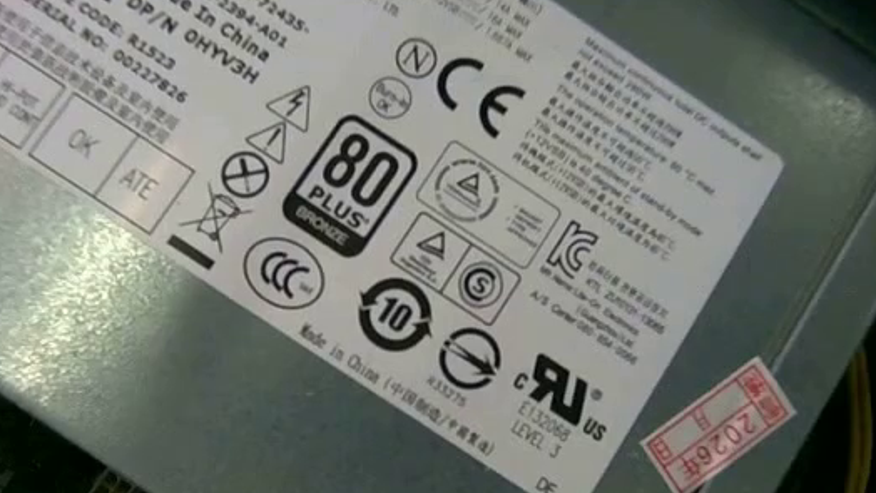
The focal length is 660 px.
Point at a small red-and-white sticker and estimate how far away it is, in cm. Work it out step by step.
Position in the image: (699, 443)
Opposite edges: (660, 472), (778, 384)
Size in pixels = √((778 - 660)² + (472 - 384)²) = 147 px
Physical size ≈ 1.5 cm
Depth = focal length × physical size / size in pixels = 660 × 1.5 / 147 = 6.7 cm
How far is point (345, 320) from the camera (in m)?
0.063
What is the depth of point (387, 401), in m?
0.063
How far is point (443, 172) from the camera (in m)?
0.064
